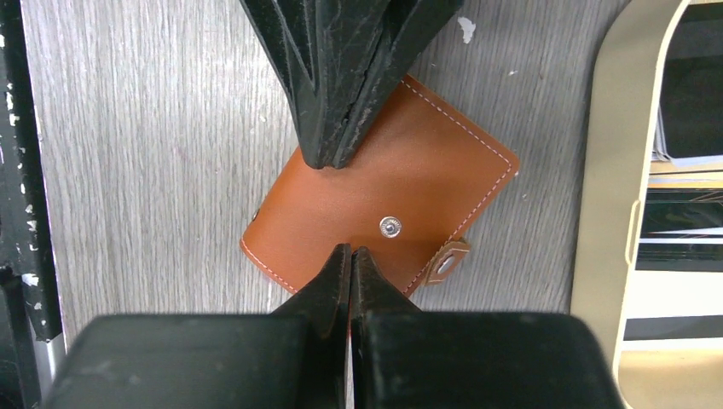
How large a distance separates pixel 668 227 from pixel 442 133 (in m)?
0.10

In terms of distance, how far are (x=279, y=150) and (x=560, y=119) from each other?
12.7cm

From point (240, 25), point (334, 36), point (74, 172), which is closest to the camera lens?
point (334, 36)

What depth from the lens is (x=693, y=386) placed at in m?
0.18

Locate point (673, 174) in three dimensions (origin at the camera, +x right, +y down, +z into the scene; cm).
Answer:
(12.1, -1.3, 14.0)

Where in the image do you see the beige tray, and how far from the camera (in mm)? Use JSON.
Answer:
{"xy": [607, 170], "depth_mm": 144}

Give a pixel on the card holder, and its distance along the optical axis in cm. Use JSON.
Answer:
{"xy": [401, 183], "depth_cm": 14.6}

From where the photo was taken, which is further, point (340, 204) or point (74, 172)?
point (74, 172)

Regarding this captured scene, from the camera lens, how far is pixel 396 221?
14.9 cm

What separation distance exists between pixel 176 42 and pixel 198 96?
2.4 cm

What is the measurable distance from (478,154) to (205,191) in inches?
4.95

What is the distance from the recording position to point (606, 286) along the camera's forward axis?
0.15 m

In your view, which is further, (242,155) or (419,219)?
(242,155)

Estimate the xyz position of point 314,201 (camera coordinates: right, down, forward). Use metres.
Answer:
(-0.018, -0.003, 0.153)

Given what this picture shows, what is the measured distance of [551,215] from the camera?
175mm

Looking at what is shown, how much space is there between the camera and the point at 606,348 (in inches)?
5.95

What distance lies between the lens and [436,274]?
6.10 inches

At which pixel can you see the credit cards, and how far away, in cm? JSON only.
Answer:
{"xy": [689, 94], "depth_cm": 12.5}

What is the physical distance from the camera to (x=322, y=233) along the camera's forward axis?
15.5 centimetres

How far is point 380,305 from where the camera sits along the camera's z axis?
0.280ft
